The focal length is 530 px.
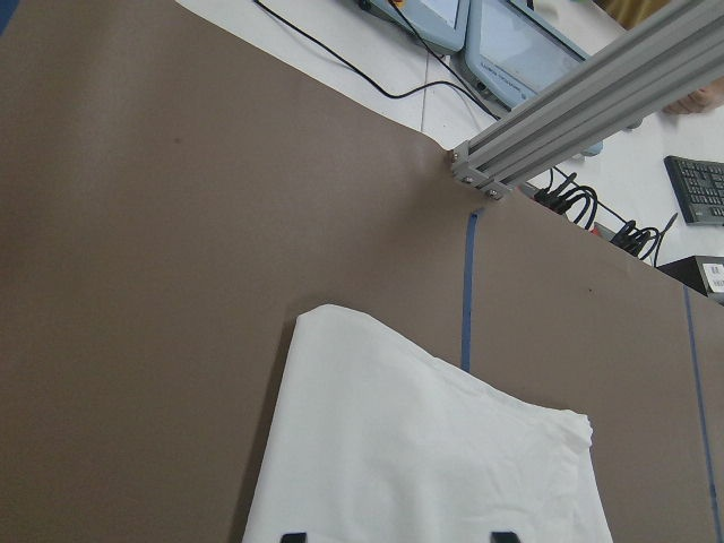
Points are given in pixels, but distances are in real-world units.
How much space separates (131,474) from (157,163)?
196 mm

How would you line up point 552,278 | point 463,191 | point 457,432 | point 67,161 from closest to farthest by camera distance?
point 67,161
point 457,432
point 463,191
point 552,278

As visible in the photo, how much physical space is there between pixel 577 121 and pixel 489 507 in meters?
0.320

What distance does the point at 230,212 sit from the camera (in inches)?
14.70

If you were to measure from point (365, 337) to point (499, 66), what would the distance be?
0.544 m

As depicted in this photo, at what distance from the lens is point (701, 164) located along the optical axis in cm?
112.5

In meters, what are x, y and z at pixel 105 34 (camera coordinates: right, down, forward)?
(-0.176, -0.165, 0.360)

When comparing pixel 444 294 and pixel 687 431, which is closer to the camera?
pixel 444 294

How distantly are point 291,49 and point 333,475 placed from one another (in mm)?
461

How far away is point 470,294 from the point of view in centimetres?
48.3

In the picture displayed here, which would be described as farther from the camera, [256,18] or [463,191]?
[256,18]

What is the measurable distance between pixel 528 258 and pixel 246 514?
373mm

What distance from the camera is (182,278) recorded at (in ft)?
1.115

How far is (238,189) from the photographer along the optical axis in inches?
15.05

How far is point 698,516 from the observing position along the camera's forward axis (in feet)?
1.912

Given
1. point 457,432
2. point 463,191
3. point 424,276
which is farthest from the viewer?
point 463,191

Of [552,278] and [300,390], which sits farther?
[552,278]

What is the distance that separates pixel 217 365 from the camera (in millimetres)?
335

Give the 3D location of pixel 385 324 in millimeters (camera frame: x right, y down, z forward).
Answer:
(18, 40, 420)

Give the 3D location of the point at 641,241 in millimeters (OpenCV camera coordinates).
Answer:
(409, -48, 769)

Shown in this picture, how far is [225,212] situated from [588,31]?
0.976 m

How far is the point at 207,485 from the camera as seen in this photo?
12.26 inches

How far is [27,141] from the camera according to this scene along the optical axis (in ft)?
1.024
